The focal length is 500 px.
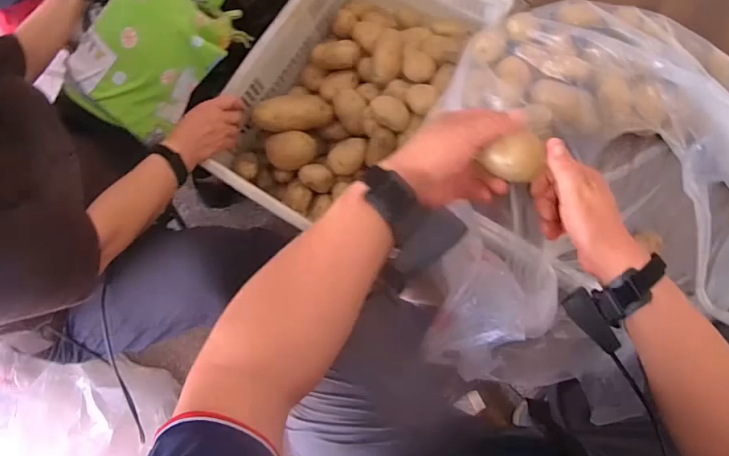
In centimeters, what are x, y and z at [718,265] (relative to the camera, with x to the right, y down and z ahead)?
(48.5, 6.3, 55.9)

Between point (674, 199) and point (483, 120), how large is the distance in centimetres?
37.3

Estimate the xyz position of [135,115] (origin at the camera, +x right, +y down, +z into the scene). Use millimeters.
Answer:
(-349, -160, 676)

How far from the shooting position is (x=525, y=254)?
0.61 m

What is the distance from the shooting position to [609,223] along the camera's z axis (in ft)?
1.33

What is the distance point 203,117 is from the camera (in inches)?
26.49

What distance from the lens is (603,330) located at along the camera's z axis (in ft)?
1.39

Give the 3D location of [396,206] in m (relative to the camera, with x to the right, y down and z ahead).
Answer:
(0.027, -0.019, 0.422)

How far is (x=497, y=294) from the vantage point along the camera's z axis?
535 mm

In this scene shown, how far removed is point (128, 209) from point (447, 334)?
1.318 feet

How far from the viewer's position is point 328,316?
0.38m

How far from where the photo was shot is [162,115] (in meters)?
0.73

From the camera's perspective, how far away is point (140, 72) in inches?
25.45

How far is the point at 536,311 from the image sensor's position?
1.926ft
